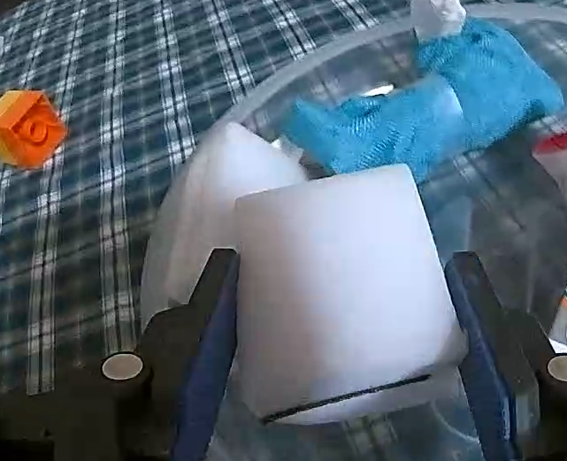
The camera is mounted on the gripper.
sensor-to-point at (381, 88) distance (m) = 0.230
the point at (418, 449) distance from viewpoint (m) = 0.148
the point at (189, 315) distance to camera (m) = 0.097
